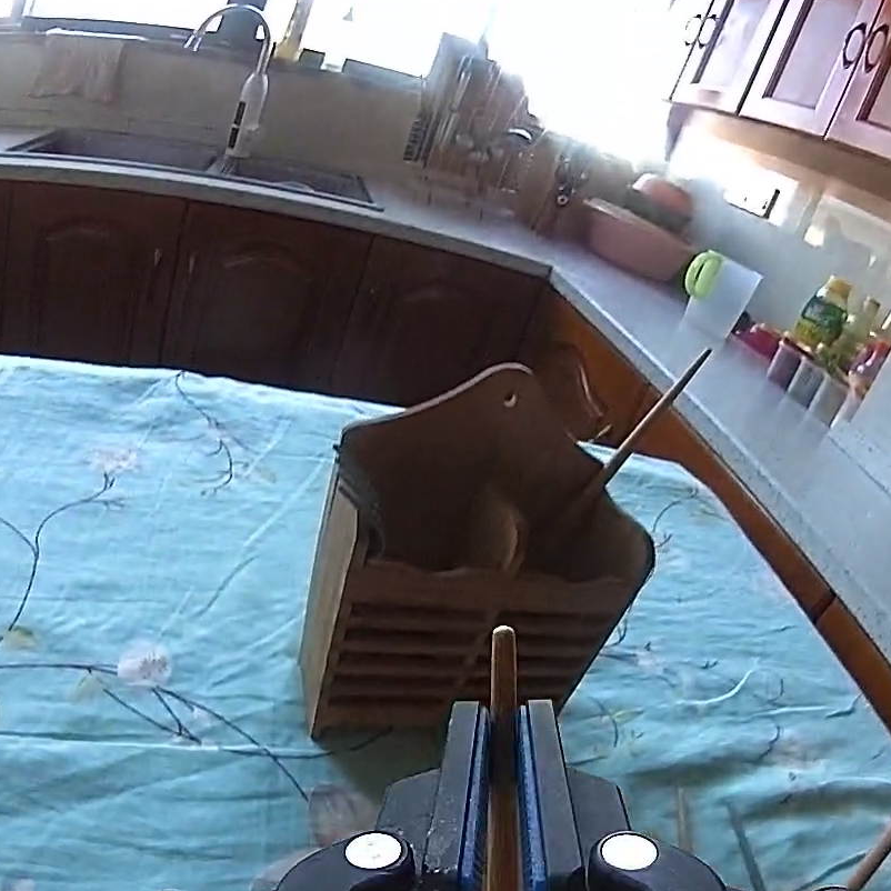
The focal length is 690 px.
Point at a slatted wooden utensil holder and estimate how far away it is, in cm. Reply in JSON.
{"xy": [462, 596], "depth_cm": 29.7}
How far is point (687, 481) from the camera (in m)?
0.736
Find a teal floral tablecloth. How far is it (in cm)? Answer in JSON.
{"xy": [29, 707], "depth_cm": 26.9}
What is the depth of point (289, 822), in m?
0.285
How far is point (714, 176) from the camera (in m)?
1.656
